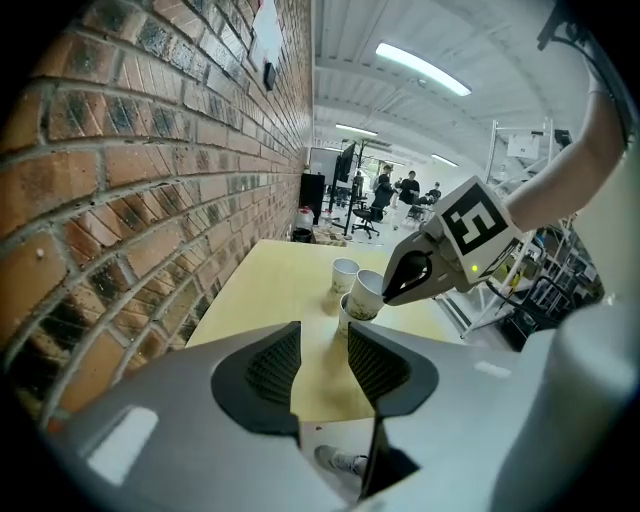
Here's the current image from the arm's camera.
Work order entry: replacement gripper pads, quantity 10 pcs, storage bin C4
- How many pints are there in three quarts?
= 6 pints
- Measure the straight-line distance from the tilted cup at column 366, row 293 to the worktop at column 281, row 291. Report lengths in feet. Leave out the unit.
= 0.8
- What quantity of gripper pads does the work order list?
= 10 pcs
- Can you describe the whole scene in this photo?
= A pale yellow table stands beside a brick wall, with a few cups on it and a white robotic gripper reaching in from the right to one of them. Another gripper with dark jaws is in the foreground. Behind the table is a bright, open room with a few people, an office chair and metal shelving or framework.
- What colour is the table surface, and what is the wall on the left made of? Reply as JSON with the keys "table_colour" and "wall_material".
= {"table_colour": "pale yellow", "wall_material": "brick"}
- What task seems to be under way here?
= Picking up or stacking cups
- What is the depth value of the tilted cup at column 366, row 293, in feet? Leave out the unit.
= 0.7
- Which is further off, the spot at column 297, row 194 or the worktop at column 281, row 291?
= spot at column 297, row 194
